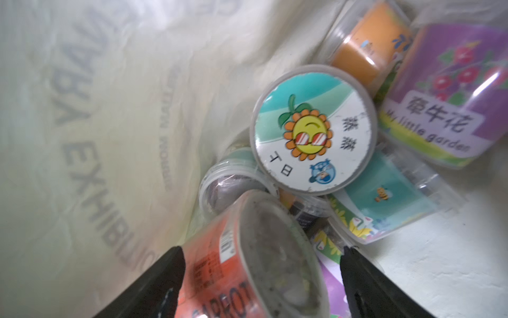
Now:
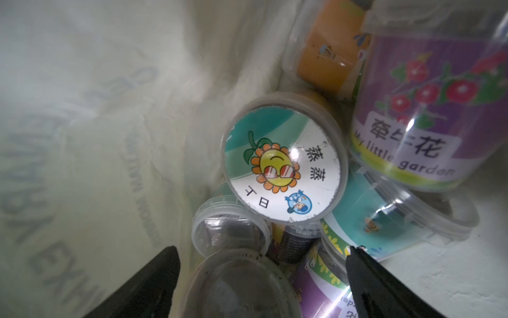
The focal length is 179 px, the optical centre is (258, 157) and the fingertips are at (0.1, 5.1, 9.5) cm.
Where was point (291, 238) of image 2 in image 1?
[299, 214]
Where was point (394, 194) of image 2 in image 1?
[413, 165]
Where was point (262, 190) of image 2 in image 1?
[288, 157]
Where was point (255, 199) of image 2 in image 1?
[278, 166]
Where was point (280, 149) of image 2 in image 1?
[318, 116]
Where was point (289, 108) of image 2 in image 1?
[338, 77]
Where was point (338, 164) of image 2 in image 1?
[369, 135]
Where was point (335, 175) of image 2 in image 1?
[365, 146]
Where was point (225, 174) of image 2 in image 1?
[252, 138]
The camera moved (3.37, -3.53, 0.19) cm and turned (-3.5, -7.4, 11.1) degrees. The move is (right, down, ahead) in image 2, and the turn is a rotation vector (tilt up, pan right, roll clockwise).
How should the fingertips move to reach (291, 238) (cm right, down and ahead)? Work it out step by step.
In image 1: (299, 214)
Lens distortion: small
With the camera's turn undone = (299, 214) rotated by (3.5, 7.4, -11.1) degrees = (333, 193)
Disparity in y = 193 - 238 = -45 px
Pixels from centre = 193 - 157 = 36 px
Depth = (focal length * move down - pixels from centre * move ahead) / disparity = (179 * (-3.53) - 36 * 0.19) / (-45) = (-631.87 - 6.84) / (-45) = -638.71 / (-45) = 14.2 cm
Right of the camera: about 2.6 cm
Down from the camera: about 6.0 cm
Offset = (right, down, depth) - fingertips = (2.6, 6.0, 14.2) - (0.1, 5.1, 9.5) = (2.5, 0.9, 4.7) cm
If I closed now, would that point be between the fingertips? no
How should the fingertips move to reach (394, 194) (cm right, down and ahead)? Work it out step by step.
In image 1: (413, 165)
Lens distortion: small
With the camera's turn undone = (413, 165) rotated by (3.5, 7.4, -11.1) degrees = (457, 118)
Disparity in y = 118 - 194 = -76 px
Pixels from centre = 118 - 157 = -39 px
Depth = (focal length * move down - pixels from centre * move ahead) / disparity = (179 * (-3.53) - (-39) * 0.19) / (-76) = (-631.87 - (-7.41)) / (-76) = -624.46 / (-76) = 8.2 cm
Right of the camera = (x - centre x) * depth / focal length = (394 - 258) * 8.2 / 179 = 6.2 cm
Down from the camera = (y - centre y) * depth / focal length = (194 - 157) * 8.2 / 179 = 1.7 cm
Offset = (right, down, depth) - fingertips = (6.2, 1.7, 8.2) - (0.1, 5.1, 9.5) = (6.1, -3.4, -1.3) cm
If I closed now, would that point be between the fingertips? no
